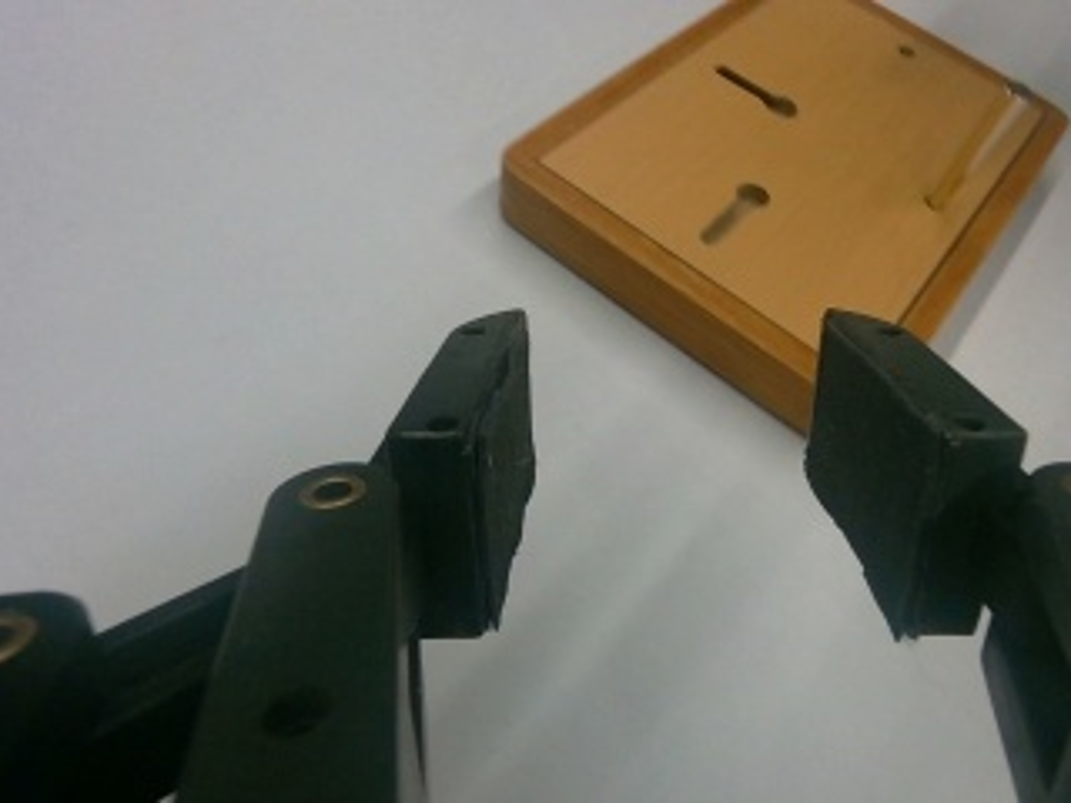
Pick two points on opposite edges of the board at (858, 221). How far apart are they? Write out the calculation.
Actual span ≈ 13.4 cm
Endpoints: (638, 64), (978, 307)
Span in the image = √((978 - 638)² + (307 - 64)²) = 418 px
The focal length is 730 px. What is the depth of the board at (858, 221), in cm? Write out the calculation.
Depth = focal length · actual span / span in the image = 730 · 13.4 / 418 = 23.4 cm
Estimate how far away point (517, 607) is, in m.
0.16
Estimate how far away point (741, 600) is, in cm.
16.7
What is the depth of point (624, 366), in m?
0.20
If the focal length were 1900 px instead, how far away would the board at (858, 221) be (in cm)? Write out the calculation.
Depth = focal length · actual span / span in the image = 1900 · 13.4 / 418 = 60.9 cm
